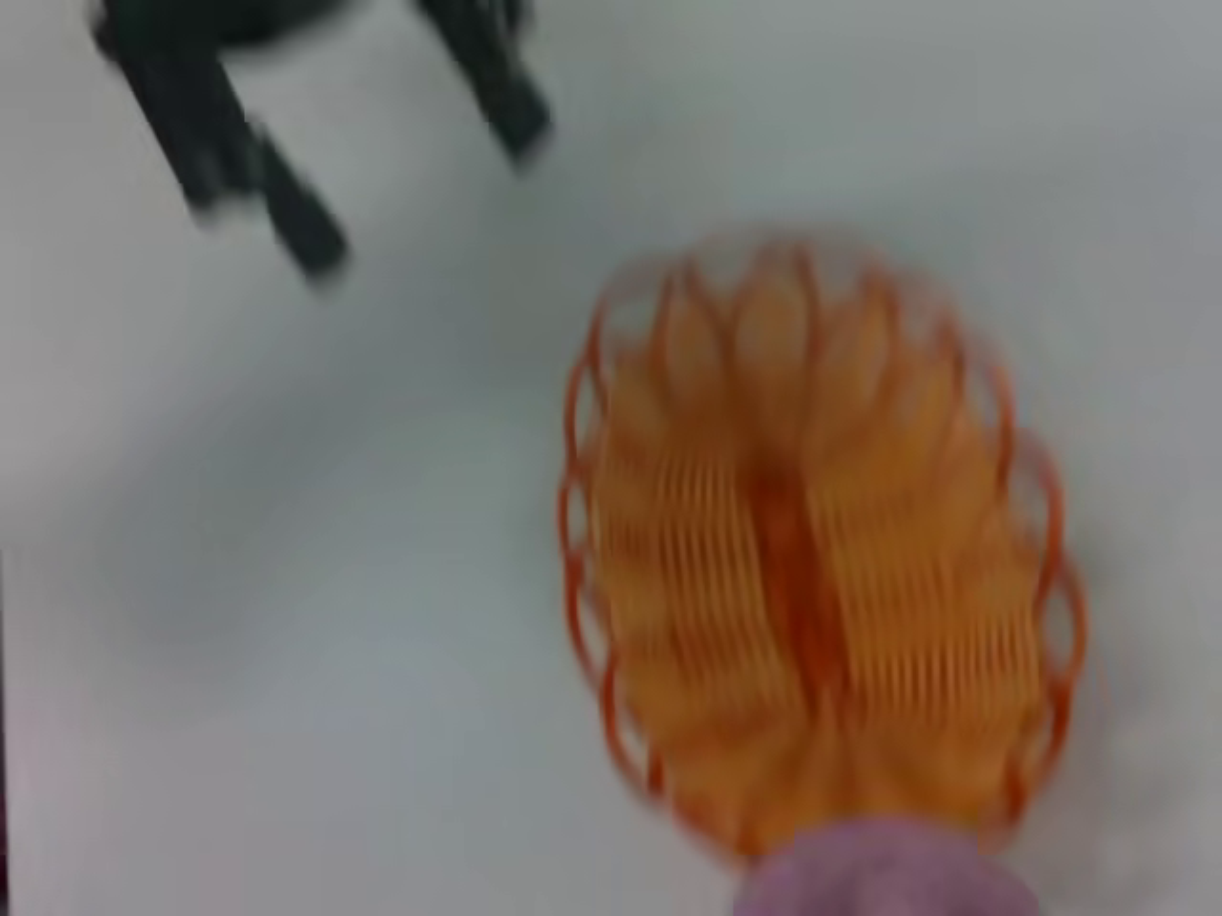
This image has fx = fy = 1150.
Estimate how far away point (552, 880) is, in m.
0.30
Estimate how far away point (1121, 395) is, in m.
0.34
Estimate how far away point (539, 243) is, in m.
0.39
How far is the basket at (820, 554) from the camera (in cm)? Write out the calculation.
True size ~ 13.9 cm
Opposite edges: (564, 568), (1062, 529)
Apparent size = sqrt((1062 - 564)**2 + (568 - 529)**2) = 500 px
Distance from the camera = focal length * true size / apparent size = 1150 * 13.9 / 500 = 32.0 cm
